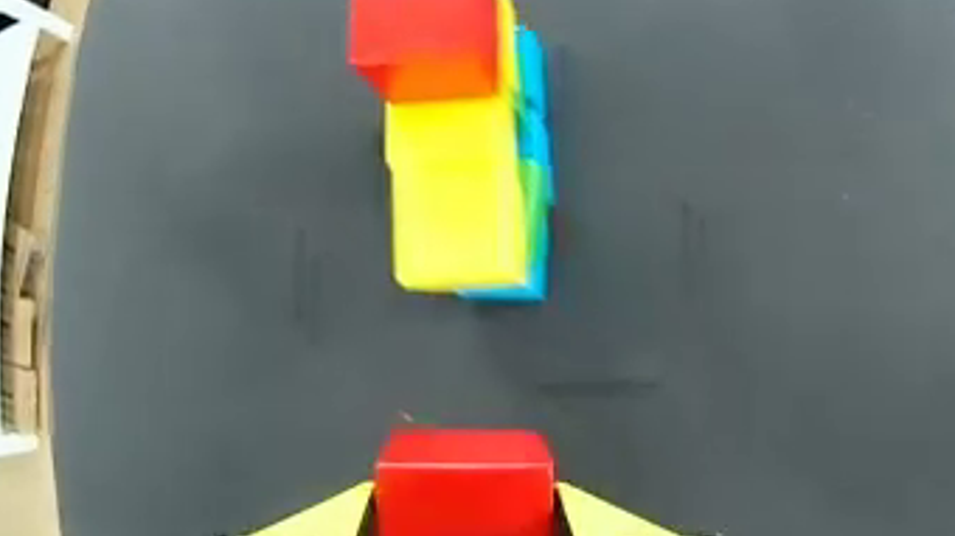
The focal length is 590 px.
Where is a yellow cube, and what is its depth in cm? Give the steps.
Position in the image: (456, 211)
Opposite edges: (395, 228), (527, 214)
Span in the image = √((527 - 395)² + (228 - 214)²) = 133 px
True span ≈ 3.4 cm
Distance = focal length × true span / span in the image = 590 × 3.4 / 133 = 15.1 cm
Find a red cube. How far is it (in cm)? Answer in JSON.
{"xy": [419, 4], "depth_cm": 12.5}
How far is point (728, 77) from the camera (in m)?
0.22
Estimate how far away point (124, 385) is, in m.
0.28
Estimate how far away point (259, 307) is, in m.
0.26
